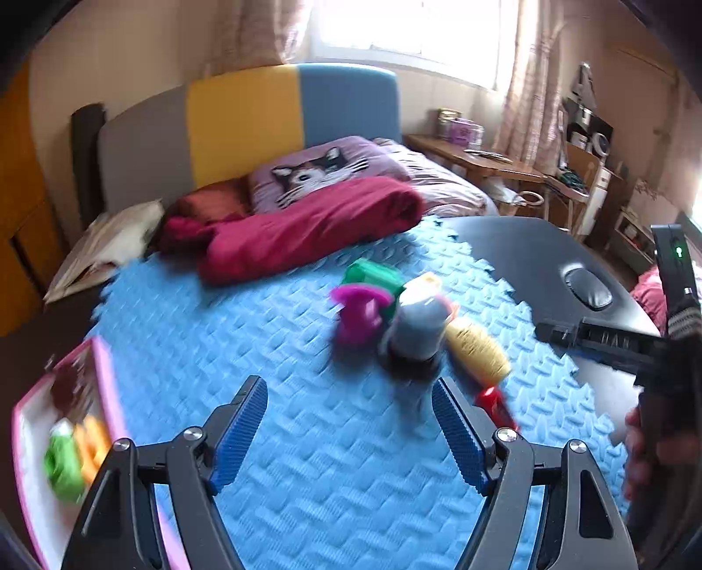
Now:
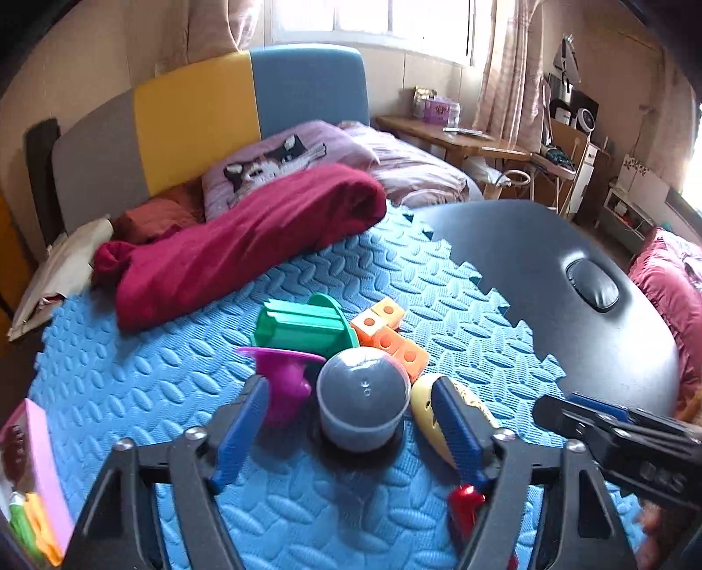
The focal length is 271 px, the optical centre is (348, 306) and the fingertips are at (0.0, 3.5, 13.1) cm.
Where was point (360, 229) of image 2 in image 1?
[405, 228]
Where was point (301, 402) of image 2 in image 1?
[373, 331]
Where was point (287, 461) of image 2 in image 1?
[361, 372]
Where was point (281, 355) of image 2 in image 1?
[366, 294]
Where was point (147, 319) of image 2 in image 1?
[235, 277]
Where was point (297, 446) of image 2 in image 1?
[369, 361]
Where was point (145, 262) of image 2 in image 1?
[228, 234]
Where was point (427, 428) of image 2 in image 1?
[459, 352]
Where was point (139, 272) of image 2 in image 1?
[227, 240]
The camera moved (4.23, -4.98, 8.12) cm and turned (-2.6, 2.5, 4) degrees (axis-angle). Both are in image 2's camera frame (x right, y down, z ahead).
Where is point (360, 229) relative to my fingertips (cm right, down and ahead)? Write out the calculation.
Same point in image 1: (405, 228)
Lens distortion: too large to triangulate
Depth ≈ 28.6 cm
Right of the camera ≈ 1.3 cm
Down from the camera ≈ -8.4 cm
From the fingertips = (right, down, depth) − fingertips = (1.3, -8.4, 28.6) − (0.0, 3.5, 13.1) = (1.3, -11.9, 15.5) cm
Would the fingertips close on that exact spot? no
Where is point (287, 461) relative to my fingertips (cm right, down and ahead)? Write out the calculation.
Same point in image 1: (361, 372)
Lens distortion: too large to triangulate
Depth ≈ 14.4 cm
Right of the camera ≈ -3.8 cm
Down from the camera ≈ 9.6 cm
From the fingertips = (right, down, depth) − fingertips = (-3.8, 9.6, 14.4) − (0.0, 3.5, 13.1) = (-3.8, 6.1, 1.3) cm
Would the fingertips close on that exact spot? no
